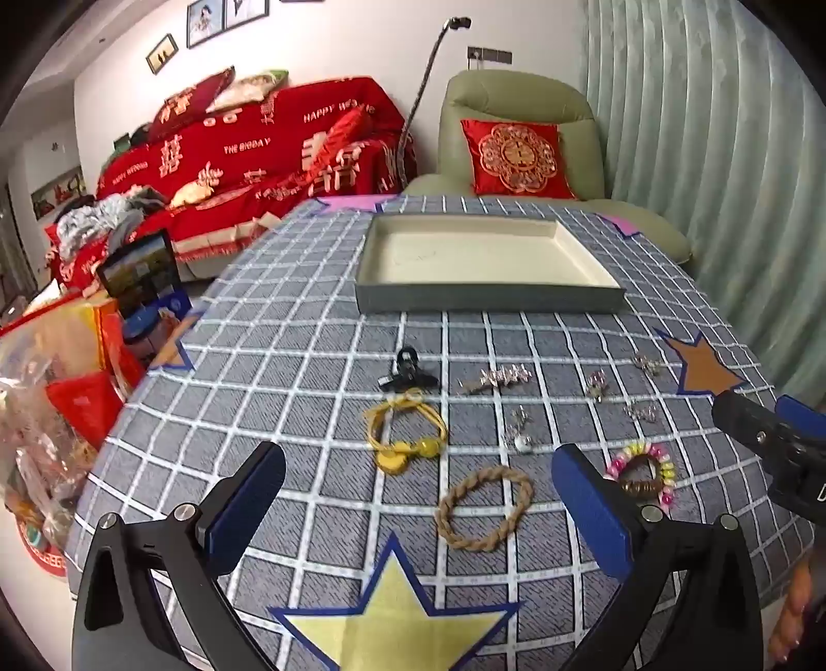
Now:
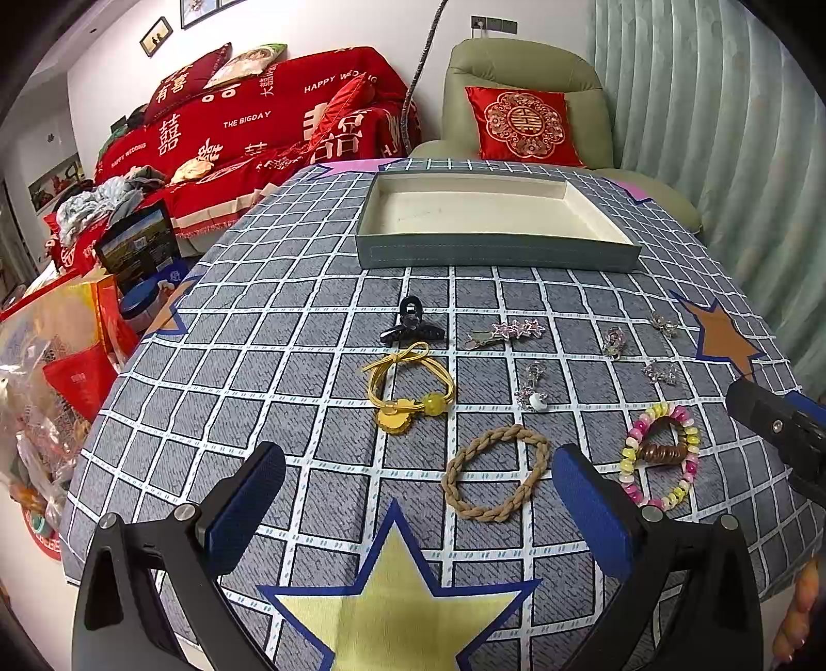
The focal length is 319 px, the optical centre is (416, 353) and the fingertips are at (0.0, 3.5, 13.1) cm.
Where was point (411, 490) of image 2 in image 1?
[408, 524]
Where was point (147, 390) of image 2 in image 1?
[156, 423]
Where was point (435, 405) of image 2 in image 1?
[429, 448]
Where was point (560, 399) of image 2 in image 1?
[544, 441]
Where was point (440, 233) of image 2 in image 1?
[434, 283]
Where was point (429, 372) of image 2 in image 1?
[424, 417]
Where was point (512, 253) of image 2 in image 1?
[503, 300]
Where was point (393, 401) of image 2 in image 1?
[391, 444]
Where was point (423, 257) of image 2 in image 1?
[418, 304]
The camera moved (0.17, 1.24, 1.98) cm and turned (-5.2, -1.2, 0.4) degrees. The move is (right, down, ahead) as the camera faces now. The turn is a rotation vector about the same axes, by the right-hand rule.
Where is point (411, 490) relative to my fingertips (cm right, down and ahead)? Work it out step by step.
Match in image 1: (408, 524)
Lens distortion: too large to triangulate
Estimated depth: about 15.3 cm
Right of the camera: about -0.3 cm
Down from the camera: about 7.1 cm
Offset = (right, down, depth) - fingertips = (-0.3, 7.1, 15.3) - (0.0, 3.5, 13.1) = (-0.3, 3.6, 2.2) cm
Would closing now pinch that exact spot? no
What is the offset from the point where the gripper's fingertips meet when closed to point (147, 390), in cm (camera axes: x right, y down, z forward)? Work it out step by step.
Match in image 1: (156, 423)
Lens distortion: too large to triangulate
Estimated depth: about 19.3 cm
Right of the camera: about -22.4 cm
Down from the camera: about 3.1 cm
Offset = (right, down, depth) - fingertips = (-22.4, 3.1, 19.3) - (0.0, 3.5, 13.1) = (-22.4, -0.4, 6.2) cm
Would closing now pinch that exact spot? no
